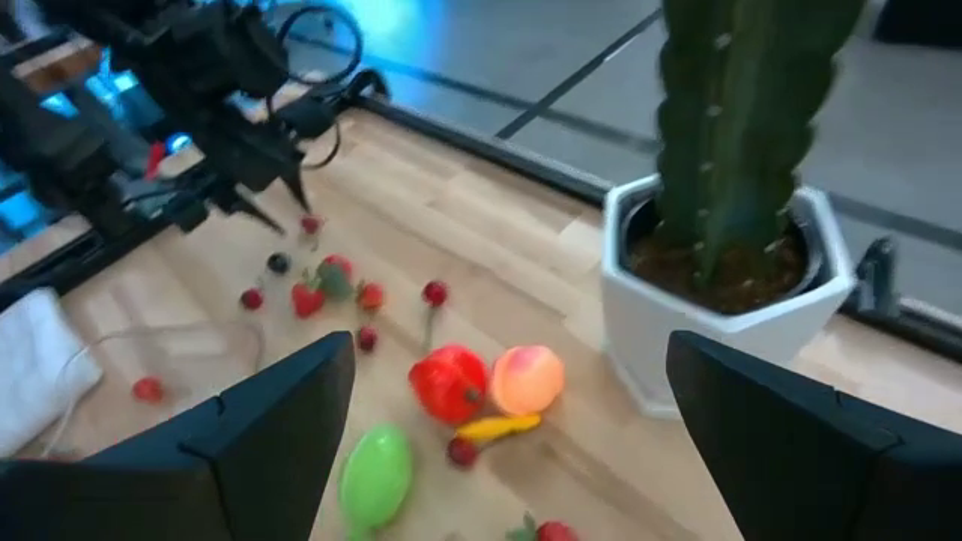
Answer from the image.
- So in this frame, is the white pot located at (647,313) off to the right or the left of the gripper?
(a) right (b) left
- a
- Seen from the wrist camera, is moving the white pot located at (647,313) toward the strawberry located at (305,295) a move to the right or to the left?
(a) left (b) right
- a
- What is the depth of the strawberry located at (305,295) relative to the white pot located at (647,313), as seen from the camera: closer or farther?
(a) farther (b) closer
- a
